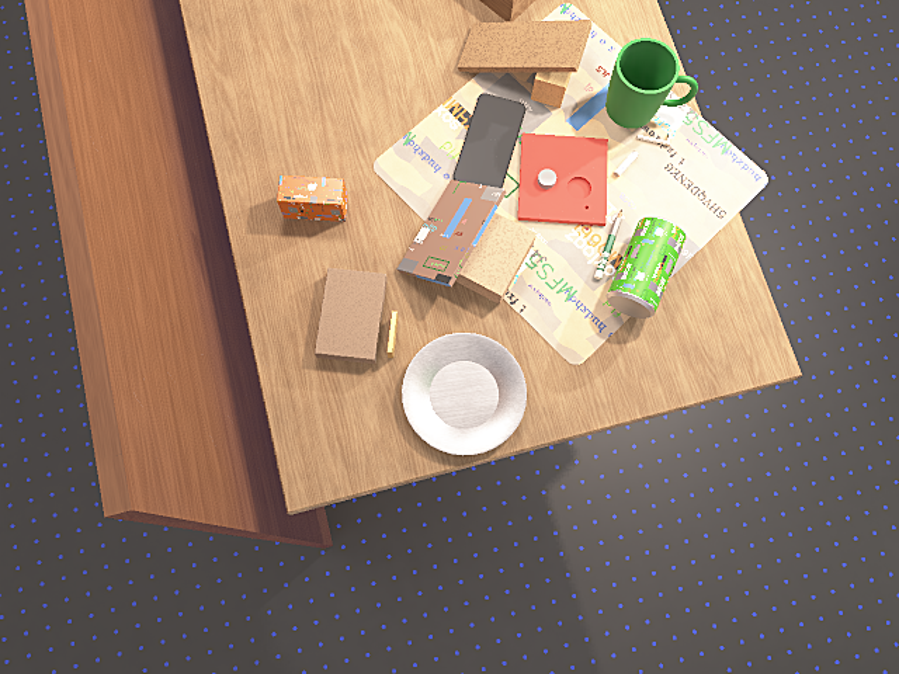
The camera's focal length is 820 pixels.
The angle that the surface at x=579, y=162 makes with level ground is 0°.
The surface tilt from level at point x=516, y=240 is 0°.
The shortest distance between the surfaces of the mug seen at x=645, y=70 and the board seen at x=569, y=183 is 0.031 m.
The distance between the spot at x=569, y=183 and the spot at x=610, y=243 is 0.105 m.
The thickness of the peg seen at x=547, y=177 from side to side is 0.025 m.
